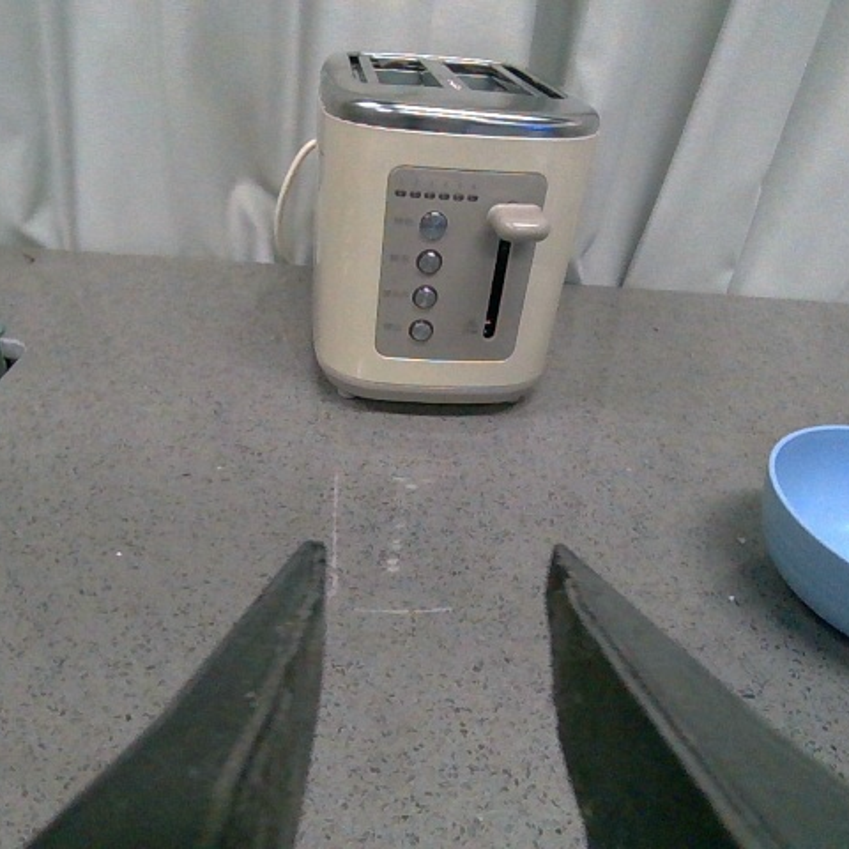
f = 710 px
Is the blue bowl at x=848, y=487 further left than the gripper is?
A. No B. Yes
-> A
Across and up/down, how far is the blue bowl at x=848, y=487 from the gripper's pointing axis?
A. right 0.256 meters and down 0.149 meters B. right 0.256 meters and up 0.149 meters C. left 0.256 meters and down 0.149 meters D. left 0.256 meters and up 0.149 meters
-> A
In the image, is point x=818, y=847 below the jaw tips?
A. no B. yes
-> B
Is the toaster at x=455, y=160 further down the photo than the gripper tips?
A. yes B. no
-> B
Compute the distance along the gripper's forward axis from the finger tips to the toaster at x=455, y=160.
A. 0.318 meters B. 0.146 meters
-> A
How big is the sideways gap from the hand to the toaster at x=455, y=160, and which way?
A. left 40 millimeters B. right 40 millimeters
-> B
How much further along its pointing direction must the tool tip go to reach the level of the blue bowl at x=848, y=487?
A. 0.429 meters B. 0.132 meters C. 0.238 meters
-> C
